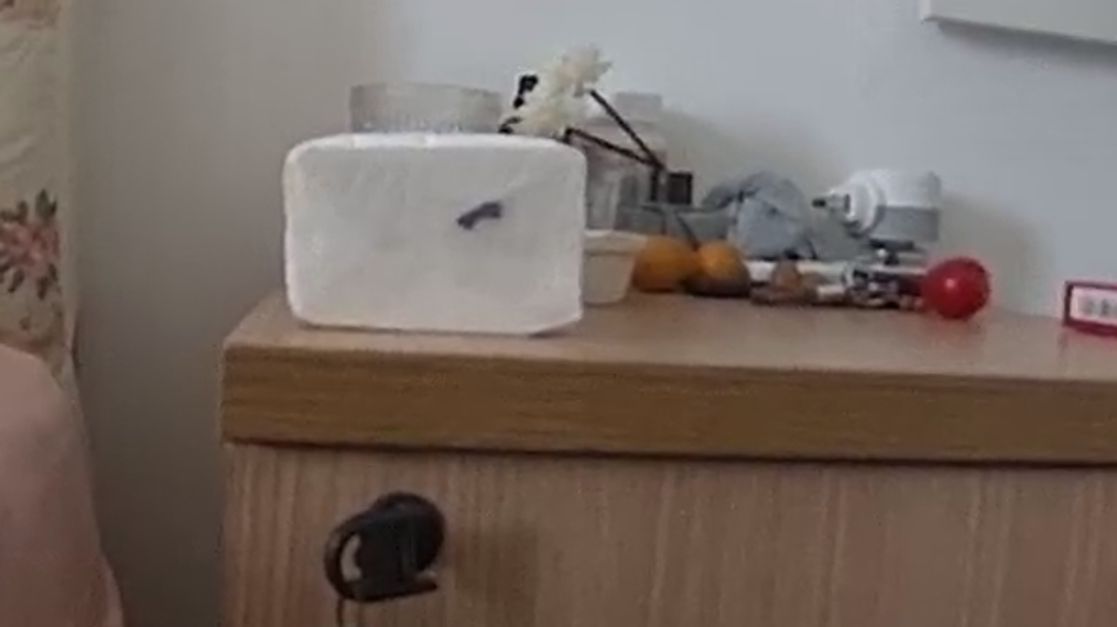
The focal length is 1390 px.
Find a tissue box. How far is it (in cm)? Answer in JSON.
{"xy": [400, 231], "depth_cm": 41.6}
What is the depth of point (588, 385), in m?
0.372
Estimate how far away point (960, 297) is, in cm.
62.4
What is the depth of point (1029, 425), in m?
0.382
